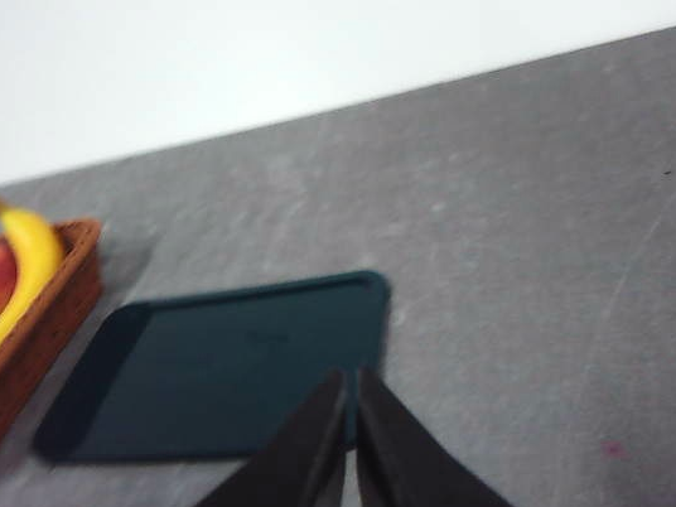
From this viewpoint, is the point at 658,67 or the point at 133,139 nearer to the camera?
the point at 658,67

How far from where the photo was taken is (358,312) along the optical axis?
0.436 meters

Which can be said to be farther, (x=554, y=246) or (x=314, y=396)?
(x=554, y=246)

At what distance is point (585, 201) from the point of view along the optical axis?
0.460 metres

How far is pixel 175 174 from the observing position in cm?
75.4

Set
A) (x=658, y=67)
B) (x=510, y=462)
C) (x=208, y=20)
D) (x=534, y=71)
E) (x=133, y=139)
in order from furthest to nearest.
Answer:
(x=133, y=139) → (x=208, y=20) → (x=534, y=71) → (x=658, y=67) → (x=510, y=462)

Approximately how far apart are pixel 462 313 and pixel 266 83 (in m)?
0.470

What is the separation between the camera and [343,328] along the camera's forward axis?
1.404 ft

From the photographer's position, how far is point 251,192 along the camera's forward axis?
0.650m

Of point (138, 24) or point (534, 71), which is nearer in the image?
point (534, 71)

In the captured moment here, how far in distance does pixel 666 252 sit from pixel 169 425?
0.368m

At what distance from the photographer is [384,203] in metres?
0.547

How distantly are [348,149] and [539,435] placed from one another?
41.8cm

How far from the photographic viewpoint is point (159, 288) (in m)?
0.555

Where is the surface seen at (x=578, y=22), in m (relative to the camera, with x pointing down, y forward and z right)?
(-0.266, 0.650, 0.276)

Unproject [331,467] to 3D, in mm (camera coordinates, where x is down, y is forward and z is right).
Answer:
(35, 94, -1)

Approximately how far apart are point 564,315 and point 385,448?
1.062ft

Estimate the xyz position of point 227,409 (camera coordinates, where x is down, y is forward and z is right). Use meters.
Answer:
(0.110, 0.403, -0.078)

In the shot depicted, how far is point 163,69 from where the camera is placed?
0.758 m

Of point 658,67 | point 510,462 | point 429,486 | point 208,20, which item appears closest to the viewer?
point 429,486

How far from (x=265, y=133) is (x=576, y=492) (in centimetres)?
60.0

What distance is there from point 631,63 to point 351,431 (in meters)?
0.509

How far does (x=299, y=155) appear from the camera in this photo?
27.00 inches
